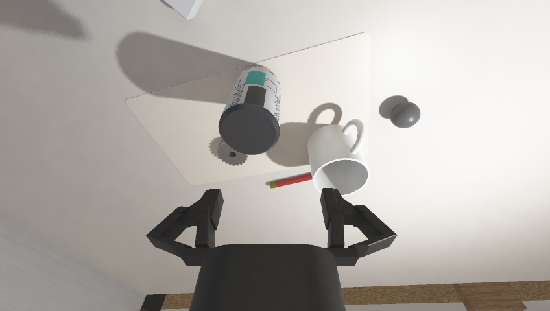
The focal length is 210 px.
Q: gripper axis vs the can near (252, 113): inside 19 mm? True or false?
A: False
Q: gripper axis vs the point at (226, 32): inside 40 mm? True or false?
A: False
Q: In the direction the gripper is pointing, how far off is the ball near (405, 115)?
A: Approximately 170 mm
Q: State the distance between the gripper fingertips and the marker near (290, 181).
A: Approximately 281 mm
Q: Tell me whether the gear near (230, 155) is left or right of the end effector.
A: Left
Q: Align with the mug near (335, 149): left or right?
A: Right
Q: Does the ball near (405, 115) lie left or right of the jaws?
A: Right
Q: From fingertips to the point at (283, 139), what's the distance?
A: Approximately 230 mm
